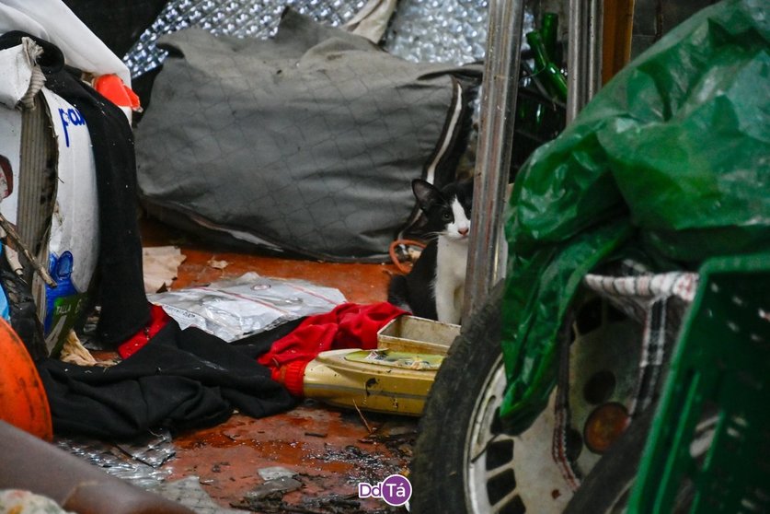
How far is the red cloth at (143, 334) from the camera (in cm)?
547.7
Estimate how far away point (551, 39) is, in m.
7.99
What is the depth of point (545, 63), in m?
7.73
